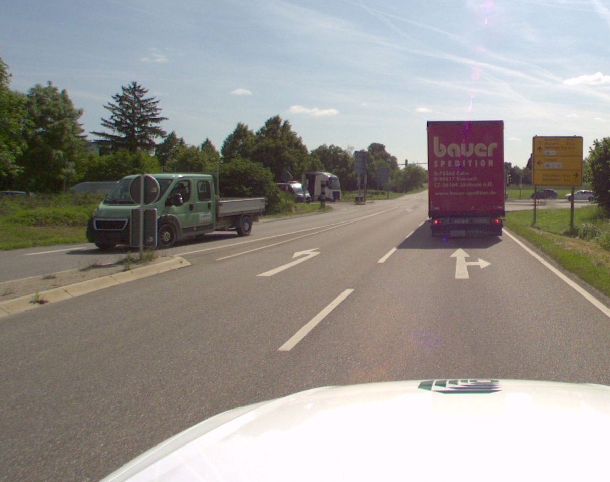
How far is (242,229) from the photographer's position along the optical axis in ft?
64.7

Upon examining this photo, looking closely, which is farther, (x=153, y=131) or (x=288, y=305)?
(x=153, y=131)

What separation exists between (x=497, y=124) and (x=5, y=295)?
12.7m

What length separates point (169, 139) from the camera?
79724mm

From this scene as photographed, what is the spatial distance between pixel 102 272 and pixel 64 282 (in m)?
0.97

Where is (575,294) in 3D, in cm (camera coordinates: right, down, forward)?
(398, 83, 661)

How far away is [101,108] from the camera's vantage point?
81591 millimetres

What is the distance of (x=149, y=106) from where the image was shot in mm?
82399

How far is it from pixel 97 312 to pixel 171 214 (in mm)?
8545

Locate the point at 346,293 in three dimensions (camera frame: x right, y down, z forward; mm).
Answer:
(698, 785, 7708)

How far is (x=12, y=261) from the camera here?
13.9 metres

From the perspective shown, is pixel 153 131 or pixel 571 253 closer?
pixel 571 253

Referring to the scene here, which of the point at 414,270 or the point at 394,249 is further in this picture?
the point at 394,249

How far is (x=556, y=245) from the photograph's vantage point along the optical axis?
12319 mm

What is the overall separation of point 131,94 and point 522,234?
76038mm

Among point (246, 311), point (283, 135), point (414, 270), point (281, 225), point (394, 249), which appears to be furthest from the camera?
point (283, 135)

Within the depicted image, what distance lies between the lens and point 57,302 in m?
8.23

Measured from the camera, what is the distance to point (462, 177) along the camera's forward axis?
1531 cm

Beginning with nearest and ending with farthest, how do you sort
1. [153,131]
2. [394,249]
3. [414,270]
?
[414,270] → [394,249] → [153,131]

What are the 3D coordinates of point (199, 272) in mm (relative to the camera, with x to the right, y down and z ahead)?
(-1786, 541, 10374)

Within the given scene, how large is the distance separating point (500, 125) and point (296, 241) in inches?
298

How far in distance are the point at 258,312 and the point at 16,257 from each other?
10220 mm

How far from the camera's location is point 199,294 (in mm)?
8241
